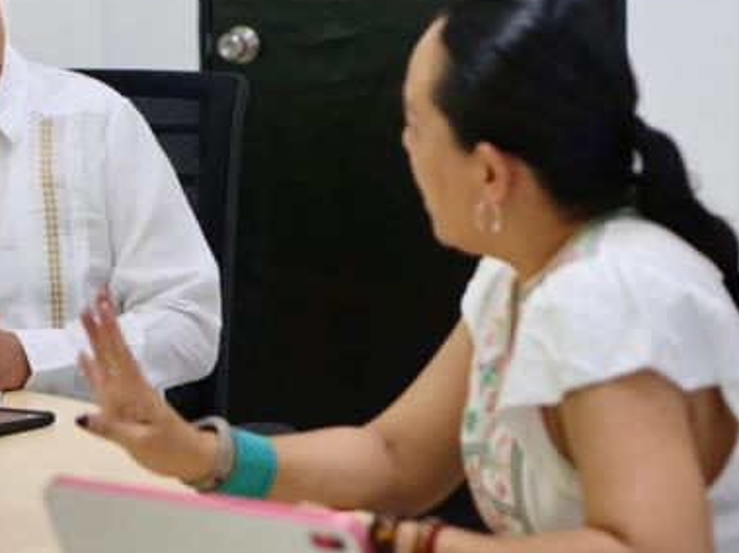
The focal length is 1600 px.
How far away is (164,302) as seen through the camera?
2.25 meters

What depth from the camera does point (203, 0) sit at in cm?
392

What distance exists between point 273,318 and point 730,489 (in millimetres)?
2738

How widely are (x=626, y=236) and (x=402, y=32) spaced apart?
8.66 feet

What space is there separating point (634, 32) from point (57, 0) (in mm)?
1417

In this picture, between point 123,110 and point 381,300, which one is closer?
point 123,110

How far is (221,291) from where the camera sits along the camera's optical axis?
2.40m

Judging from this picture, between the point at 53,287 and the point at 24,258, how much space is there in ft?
0.20

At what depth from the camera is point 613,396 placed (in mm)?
1159

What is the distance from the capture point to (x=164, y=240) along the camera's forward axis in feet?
7.53

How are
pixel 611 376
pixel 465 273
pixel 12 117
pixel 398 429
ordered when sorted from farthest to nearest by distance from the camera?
pixel 465 273 > pixel 12 117 > pixel 398 429 > pixel 611 376

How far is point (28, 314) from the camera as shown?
2314 millimetres

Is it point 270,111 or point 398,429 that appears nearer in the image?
point 398,429

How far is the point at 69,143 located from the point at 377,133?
5.34 feet

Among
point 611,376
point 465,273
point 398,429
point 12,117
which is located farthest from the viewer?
point 465,273

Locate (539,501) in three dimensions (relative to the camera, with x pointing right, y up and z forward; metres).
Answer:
(0.13, -0.18, 1.29)

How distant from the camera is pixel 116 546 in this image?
93cm

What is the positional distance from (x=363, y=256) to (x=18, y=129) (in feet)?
5.51

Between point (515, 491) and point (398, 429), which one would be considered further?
point (398, 429)

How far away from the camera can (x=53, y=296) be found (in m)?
2.32

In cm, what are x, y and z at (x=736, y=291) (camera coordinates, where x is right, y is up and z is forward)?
(31, -1, 138)

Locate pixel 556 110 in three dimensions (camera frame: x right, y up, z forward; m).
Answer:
(0.14, 0.13, 1.25)

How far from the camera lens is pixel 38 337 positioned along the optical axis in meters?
2.08
